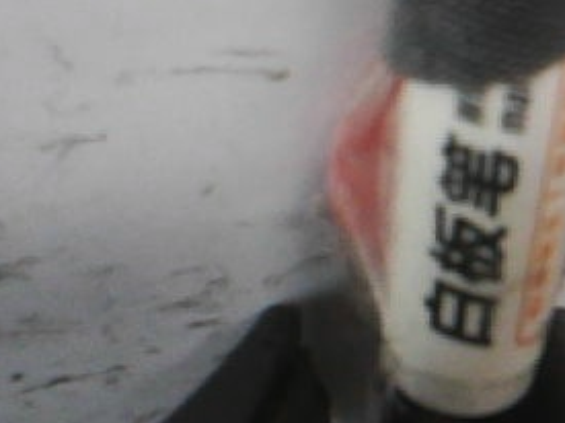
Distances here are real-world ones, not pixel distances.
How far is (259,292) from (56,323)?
0.076ft

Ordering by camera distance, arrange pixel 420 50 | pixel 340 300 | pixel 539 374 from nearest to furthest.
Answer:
pixel 420 50, pixel 539 374, pixel 340 300

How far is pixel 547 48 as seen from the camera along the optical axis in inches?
2.79

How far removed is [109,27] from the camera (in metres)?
0.10

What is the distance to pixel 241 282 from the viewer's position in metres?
0.12

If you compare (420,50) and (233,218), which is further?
(233,218)

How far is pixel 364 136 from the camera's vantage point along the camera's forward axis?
0.09m

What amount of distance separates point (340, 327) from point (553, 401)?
0.04 meters

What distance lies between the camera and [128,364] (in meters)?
0.13

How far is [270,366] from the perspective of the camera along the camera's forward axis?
0.10 meters

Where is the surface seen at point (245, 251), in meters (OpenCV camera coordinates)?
(-0.004, 0.004, 0.116)

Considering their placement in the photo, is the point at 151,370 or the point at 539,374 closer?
the point at 539,374

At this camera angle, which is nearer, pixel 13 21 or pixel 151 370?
pixel 13 21

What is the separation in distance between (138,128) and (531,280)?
45 mm

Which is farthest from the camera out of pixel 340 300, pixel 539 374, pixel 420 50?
pixel 340 300

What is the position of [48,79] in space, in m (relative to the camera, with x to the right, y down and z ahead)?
(-0.023, -0.013, 0.103)

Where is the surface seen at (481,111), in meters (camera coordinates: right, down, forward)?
(0.015, -0.007, 0.074)

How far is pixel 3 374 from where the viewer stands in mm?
126

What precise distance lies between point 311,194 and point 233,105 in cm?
1.4

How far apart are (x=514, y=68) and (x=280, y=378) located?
38mm

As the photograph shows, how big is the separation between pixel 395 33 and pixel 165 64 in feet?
0.10

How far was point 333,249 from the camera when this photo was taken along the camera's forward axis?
116 millimetres

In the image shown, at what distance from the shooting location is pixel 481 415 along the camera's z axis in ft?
0.30
